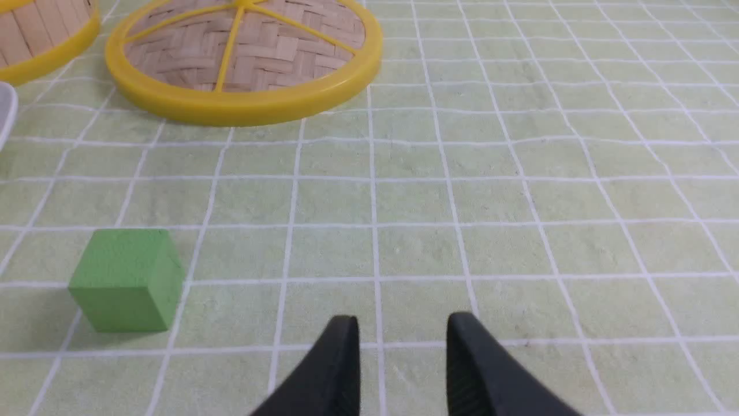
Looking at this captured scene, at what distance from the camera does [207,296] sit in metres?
0.262

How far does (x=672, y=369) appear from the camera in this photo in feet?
0.778

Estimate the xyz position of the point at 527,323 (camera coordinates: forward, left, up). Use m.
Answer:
(0.254, -0.071, -0.051)

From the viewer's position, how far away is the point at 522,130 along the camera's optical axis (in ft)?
1.202

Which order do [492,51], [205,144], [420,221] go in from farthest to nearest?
[492,51]
[205,144]
[420,221]

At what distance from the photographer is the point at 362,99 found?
391 millimetres

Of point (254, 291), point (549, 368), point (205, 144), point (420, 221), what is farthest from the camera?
point (205, 144)

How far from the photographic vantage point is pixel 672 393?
229 millimetres

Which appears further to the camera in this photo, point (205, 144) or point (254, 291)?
point (205, 144)

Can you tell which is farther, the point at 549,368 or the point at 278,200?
the point at 278,200

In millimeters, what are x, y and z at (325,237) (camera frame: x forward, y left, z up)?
(291, 31, -11)

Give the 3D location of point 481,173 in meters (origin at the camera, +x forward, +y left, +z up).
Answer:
(0.332, -0.064, 0.028)

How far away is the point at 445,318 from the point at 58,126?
295 mm

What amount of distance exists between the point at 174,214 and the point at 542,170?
0.745ft

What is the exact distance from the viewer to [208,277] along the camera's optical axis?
270mm

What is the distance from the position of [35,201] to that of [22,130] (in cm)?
8.0

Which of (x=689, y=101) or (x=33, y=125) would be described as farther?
(x=689, y=101)

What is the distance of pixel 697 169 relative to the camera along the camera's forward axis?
340 mm

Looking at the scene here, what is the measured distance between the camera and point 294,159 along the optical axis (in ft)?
1.114

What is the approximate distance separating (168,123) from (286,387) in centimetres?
32.6

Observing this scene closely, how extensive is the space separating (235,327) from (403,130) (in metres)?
0.182

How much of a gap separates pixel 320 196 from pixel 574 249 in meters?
0.148

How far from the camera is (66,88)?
0.395m
